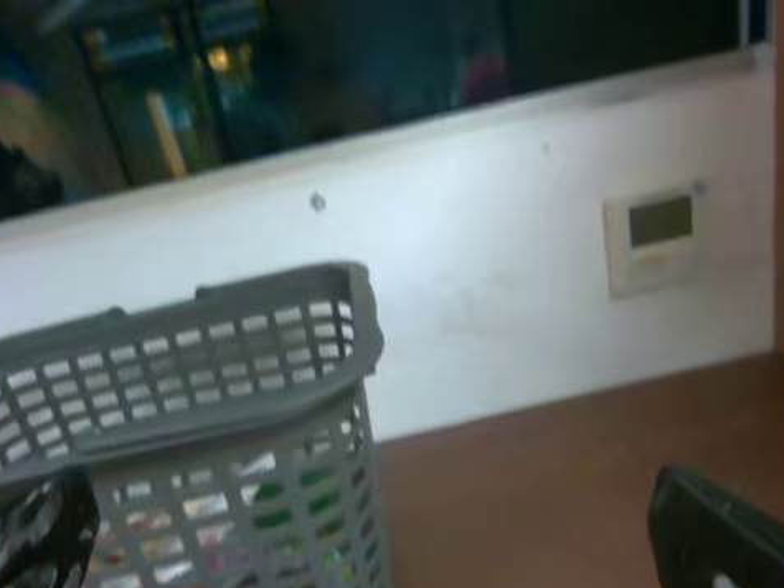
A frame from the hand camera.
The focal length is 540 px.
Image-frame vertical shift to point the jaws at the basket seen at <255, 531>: down
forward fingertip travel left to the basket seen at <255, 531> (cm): 17.6
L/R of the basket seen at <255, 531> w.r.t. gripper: left
